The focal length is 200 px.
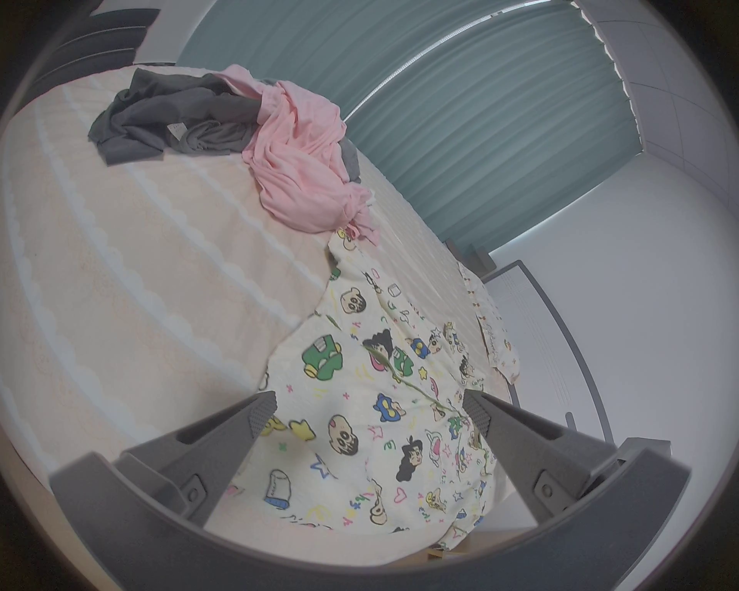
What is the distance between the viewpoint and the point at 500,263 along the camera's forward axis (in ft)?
5.01

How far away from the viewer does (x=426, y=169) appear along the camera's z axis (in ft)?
4.17

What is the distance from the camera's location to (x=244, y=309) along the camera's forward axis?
0.17 meters

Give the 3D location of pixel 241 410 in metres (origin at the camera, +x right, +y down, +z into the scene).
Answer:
(-0.052, 0.047, 0.066)

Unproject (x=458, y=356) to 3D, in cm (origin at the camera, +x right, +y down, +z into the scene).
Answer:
(22.5, 15.2, 45.7)

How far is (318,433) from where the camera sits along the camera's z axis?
0.501 ft

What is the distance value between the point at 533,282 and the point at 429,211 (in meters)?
0.97

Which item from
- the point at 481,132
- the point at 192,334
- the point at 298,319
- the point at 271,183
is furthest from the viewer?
the point at 481,132

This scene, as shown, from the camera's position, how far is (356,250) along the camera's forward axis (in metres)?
0.33

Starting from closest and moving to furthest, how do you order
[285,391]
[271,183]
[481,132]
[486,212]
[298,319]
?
[285,391] → [298,319] → [271,183] → [481,132] → [486,212]

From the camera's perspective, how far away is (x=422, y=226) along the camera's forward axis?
1.10 m

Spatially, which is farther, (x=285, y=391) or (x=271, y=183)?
(x=271, y=183)

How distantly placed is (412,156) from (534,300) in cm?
131.9

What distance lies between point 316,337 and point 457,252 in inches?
69.52

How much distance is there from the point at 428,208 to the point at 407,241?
998 mm

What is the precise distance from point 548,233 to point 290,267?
6.538ft

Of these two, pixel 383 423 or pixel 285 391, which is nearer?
pixel 285 391

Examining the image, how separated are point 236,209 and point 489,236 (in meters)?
1.91

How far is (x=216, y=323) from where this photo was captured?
14.0cm

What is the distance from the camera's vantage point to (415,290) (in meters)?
0.50

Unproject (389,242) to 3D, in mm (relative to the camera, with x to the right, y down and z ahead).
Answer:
(58, -146, 536)

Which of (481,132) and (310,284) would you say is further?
(481,132)

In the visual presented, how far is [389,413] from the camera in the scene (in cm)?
22.5
